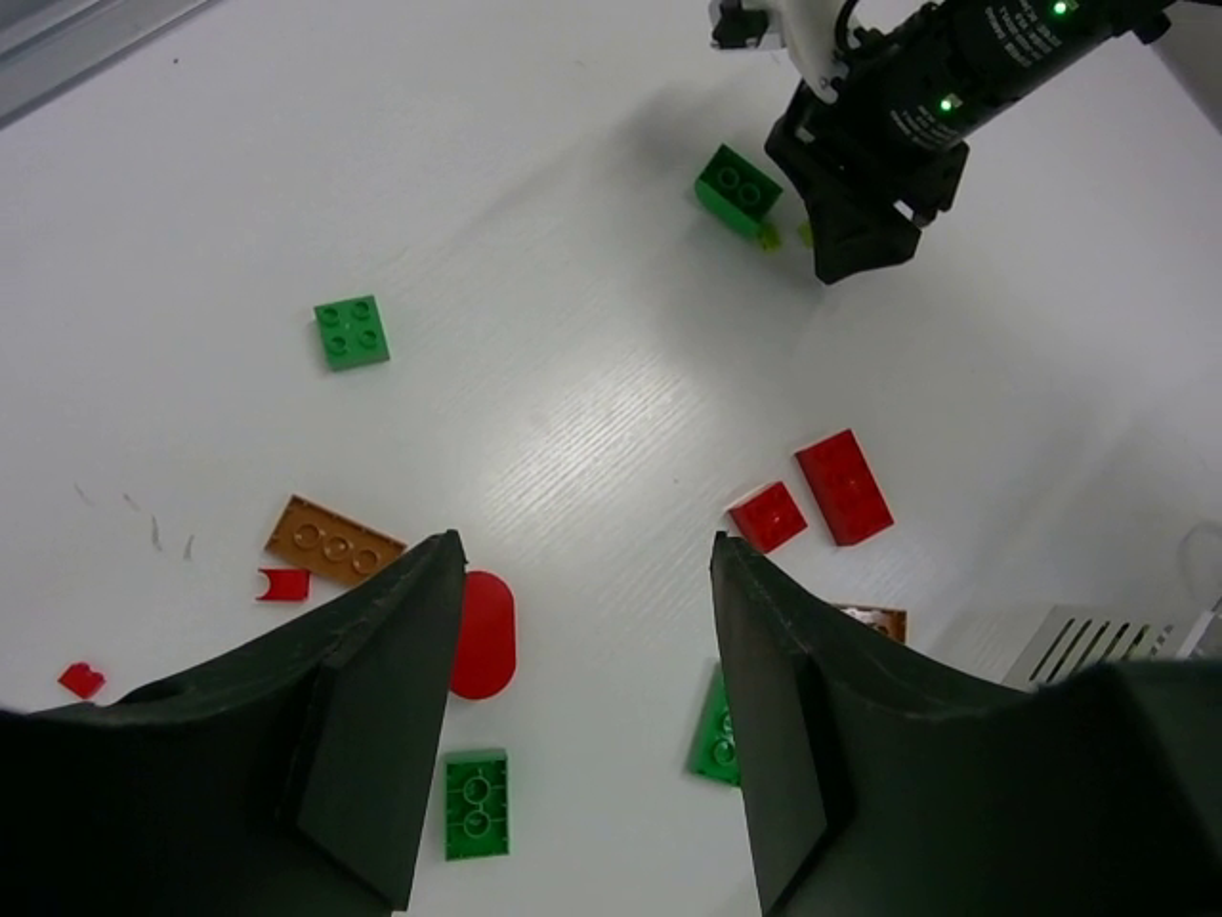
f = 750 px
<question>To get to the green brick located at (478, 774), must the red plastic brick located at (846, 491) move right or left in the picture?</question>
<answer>Left.</answer>
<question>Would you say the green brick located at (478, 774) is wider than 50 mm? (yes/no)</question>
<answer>No.</answer>
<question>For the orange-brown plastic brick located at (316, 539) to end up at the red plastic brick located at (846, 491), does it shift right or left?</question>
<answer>Right.</answer>
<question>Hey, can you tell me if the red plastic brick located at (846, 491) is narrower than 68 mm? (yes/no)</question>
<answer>Yes.</answer>
